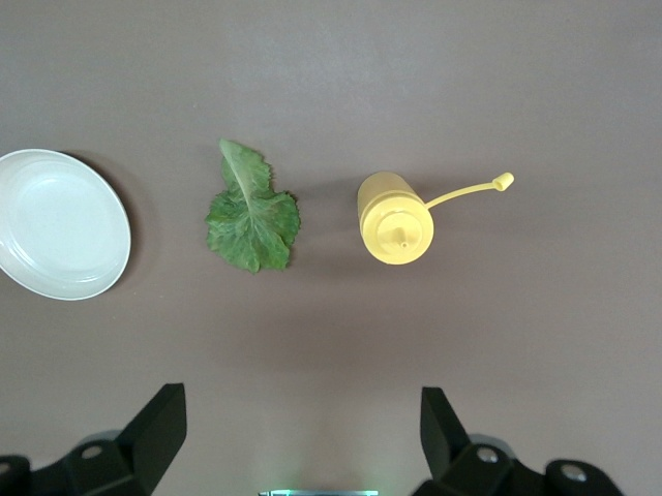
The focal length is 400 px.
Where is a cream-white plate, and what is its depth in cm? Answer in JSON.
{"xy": [65, 231], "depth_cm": 52.7}
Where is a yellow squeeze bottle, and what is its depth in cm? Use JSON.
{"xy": [396, 224], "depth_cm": 33.3}
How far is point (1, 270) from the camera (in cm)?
55.4
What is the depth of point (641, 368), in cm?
55.8
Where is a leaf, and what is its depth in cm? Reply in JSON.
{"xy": [253, 221], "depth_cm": 49.4}
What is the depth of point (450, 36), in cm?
43.9
